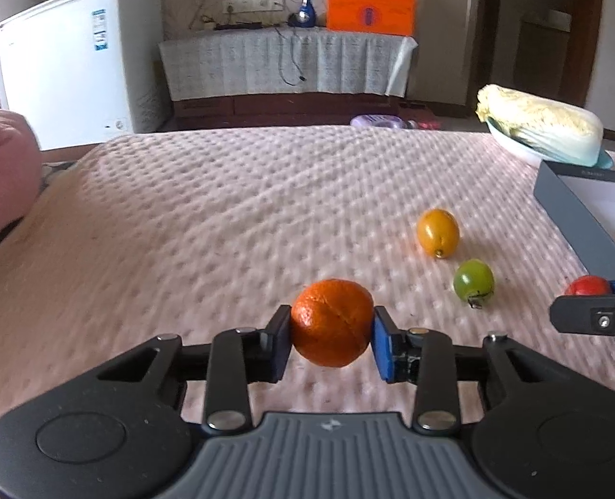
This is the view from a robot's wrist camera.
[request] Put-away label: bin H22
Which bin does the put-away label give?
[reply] The label gives bin H22.
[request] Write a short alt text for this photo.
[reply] A robot gripper with produce on a pale tabletop.
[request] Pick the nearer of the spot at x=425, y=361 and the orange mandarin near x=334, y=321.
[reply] spot at x=425, y=361
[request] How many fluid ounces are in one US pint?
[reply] 16 fluid ounces
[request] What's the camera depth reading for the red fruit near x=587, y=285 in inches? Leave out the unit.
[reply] 5.6
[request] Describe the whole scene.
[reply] A black gripper reaches over a table with a pale covering, with a round piece of produce between its fingers. More small, colourful produce lies nearby, and a leafy pale vegetable sits towards the back right. Behind the table are a white appliance and a cloth-draped surface.
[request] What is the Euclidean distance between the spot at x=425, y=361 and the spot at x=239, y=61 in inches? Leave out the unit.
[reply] 68.1
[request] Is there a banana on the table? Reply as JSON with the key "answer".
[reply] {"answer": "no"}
